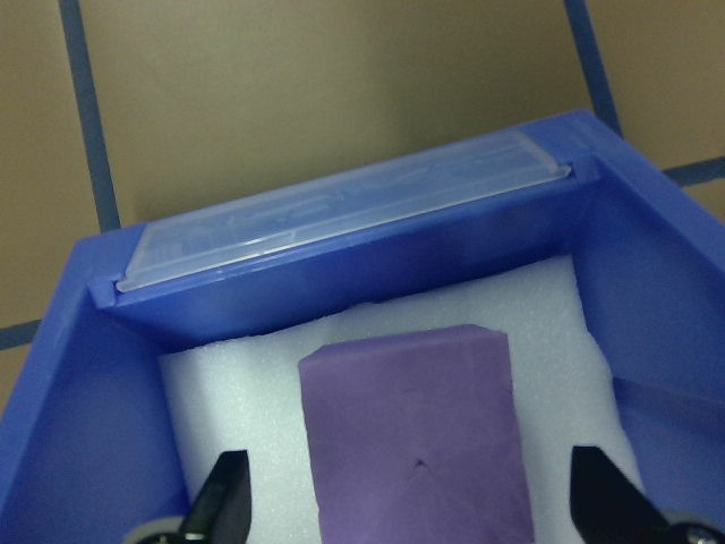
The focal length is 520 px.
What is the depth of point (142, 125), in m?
0.254
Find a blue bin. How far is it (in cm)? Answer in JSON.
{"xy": [340, 272], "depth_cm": 18.9}
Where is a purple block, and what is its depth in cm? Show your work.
Location: (414, 432)
Edges: (310, 459), (518, 431)
Size in pixels = sqrt((518 - 310)**2 + (459 - 431)**2) = 210 px
True size ~ 5.8 cm
Distance from the camera = focal length * true size / size in pixels = 520 * 5.8 / 210 = 14.4 cm
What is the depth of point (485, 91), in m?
0.249
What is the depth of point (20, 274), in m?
0.250
